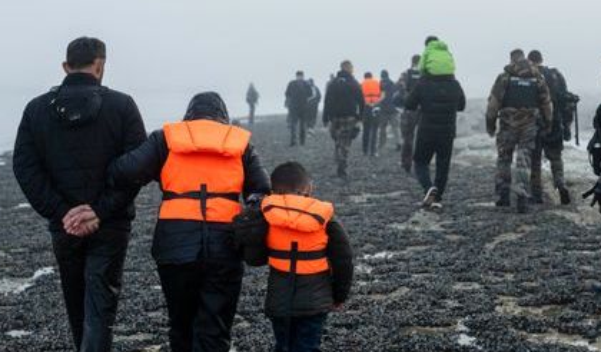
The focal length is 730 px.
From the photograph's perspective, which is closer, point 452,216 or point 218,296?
point 218,296

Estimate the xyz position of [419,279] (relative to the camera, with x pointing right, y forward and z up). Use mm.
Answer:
(1642, 9943, -1425)

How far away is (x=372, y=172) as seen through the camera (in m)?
21.4

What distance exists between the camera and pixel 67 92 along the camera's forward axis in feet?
17.8

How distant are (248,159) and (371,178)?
15096 mm

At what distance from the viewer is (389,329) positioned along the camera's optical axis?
7836 millimetres

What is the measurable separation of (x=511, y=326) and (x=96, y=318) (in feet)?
14.9

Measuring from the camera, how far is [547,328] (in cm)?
774

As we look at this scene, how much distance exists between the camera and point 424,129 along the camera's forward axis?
13631 millimetres

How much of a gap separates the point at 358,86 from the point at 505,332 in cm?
1218

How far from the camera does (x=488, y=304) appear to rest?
858cm

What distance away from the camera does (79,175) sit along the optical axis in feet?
17.9

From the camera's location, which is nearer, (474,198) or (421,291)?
(421,291)

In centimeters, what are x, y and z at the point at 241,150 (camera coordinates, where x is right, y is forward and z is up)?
(-42, 520, 18)

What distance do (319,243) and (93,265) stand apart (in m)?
1.69

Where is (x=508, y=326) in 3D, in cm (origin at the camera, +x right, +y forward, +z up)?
(227, 784, -165)

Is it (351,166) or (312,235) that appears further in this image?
(351,166)

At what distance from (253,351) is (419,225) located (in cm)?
718

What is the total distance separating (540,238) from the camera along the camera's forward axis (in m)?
12.2

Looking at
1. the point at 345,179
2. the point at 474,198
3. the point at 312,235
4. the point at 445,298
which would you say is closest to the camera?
the point at 312,235

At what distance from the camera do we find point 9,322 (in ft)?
28.1

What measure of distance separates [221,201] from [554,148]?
1084cm

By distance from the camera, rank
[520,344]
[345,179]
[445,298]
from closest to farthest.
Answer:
[520,344] → [445,298] → [345,179]
